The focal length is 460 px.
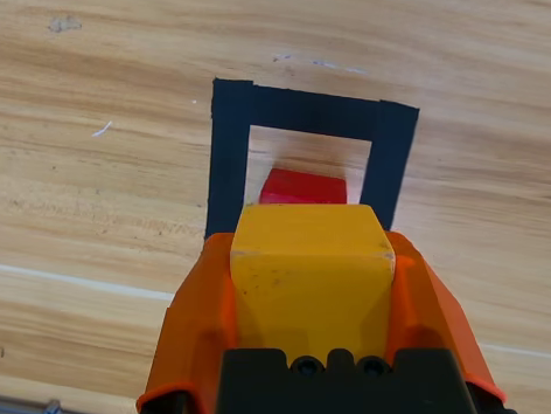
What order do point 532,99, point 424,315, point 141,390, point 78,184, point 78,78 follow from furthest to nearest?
1. point 141,390
2. point 78,184
3. point 78,78
4. point 532,99
5. point 424,315

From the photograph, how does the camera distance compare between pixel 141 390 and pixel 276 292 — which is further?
pixel 141 390

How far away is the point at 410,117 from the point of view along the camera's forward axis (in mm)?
225

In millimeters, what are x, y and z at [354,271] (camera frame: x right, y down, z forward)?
(21, 17, 118)

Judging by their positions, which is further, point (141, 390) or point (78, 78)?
point (141, 390)

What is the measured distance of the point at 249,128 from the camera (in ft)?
0.78

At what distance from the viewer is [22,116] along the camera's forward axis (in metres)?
0.25

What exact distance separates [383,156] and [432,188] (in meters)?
0.03

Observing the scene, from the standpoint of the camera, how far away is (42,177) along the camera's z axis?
262mm

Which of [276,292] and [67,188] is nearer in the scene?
[276,292]

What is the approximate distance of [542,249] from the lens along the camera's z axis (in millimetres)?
241

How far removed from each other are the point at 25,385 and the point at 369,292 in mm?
306

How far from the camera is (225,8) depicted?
0.22 meters

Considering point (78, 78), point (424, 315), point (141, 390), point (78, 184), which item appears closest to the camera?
point (424, 315)

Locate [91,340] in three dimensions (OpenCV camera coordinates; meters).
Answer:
(-0.122, 0.089, 0.302)

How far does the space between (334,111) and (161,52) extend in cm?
9.0

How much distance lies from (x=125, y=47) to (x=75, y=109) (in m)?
0.04

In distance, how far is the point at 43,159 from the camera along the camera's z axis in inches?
10.16

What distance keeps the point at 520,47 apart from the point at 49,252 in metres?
0.28

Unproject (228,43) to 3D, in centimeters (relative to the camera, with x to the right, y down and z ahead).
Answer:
(-2.3, -7.8, 22.4)

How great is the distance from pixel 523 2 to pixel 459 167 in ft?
0.26

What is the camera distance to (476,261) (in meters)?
0.25

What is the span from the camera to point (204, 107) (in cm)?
23.6
